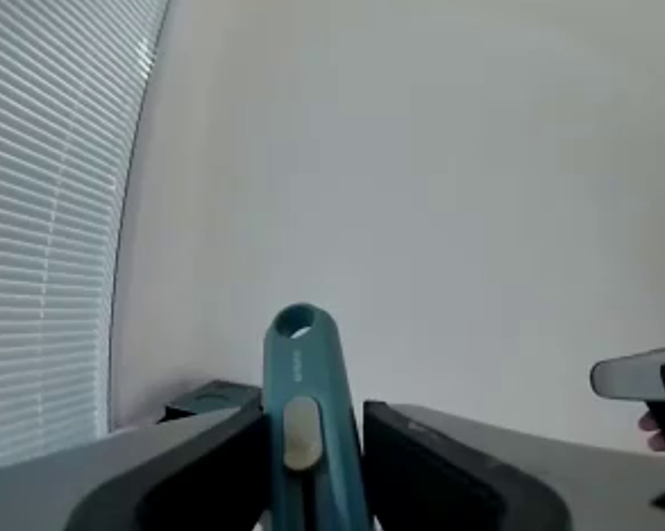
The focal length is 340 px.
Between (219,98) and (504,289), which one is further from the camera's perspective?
(219,98)

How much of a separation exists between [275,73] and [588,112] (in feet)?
3.081

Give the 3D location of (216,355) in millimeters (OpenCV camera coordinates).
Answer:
(-314, 249, 893)

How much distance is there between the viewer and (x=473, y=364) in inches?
31.72

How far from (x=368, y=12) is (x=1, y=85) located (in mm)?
1008

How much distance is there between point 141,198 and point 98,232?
0.444 feet

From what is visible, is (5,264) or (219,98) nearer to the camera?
(5,264)

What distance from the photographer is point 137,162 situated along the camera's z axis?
0.689 m

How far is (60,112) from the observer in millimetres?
486

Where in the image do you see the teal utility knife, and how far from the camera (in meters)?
[314,466], 0.102 meters

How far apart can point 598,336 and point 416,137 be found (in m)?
0.707

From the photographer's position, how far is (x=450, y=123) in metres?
0.866

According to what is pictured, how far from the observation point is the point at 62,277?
1.745 feet

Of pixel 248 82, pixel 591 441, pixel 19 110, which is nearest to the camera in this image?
pixel 19 110

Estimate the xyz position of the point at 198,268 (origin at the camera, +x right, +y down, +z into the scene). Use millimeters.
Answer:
(-377, 12, 920)

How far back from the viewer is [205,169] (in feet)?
3.099

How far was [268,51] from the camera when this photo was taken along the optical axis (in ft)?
3.145

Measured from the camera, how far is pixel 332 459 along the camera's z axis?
103 mm
